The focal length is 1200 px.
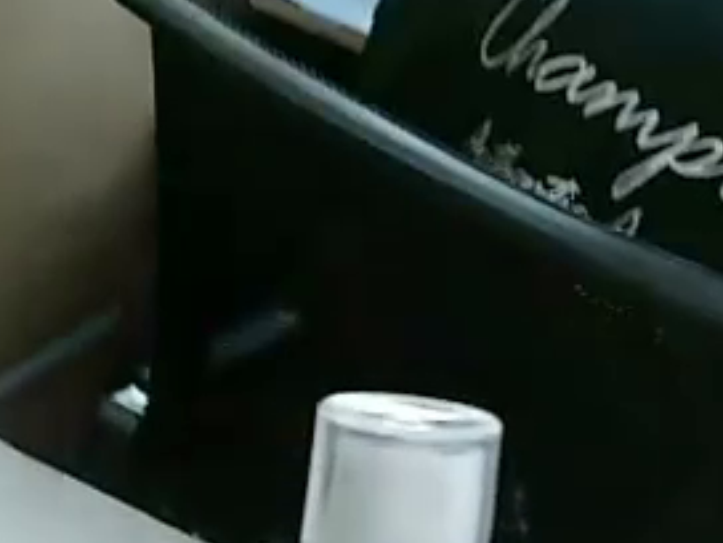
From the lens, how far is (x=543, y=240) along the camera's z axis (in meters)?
0.55

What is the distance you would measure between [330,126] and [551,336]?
0.14 m

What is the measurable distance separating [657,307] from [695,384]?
1.65 inches

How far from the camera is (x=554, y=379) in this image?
576mm

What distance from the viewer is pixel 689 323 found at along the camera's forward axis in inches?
20.88

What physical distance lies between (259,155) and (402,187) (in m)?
0.08

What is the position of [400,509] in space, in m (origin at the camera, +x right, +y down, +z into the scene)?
(0.004, 0.025, 0.125)

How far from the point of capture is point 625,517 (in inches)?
23.17

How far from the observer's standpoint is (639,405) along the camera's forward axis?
56.1 cm

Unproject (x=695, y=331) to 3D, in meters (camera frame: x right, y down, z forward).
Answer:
(0.148, 0.027, 0.533)

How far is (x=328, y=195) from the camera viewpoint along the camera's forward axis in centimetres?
60.2

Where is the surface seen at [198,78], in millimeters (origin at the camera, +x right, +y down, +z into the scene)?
(-82, -96, 620)

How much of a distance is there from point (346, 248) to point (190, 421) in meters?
0.16

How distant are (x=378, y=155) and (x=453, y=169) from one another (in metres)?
0.04

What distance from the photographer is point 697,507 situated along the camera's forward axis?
57.1 centimetres

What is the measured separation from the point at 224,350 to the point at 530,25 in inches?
10.83

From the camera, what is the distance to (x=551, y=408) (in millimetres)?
583

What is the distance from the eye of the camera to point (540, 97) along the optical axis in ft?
2.42
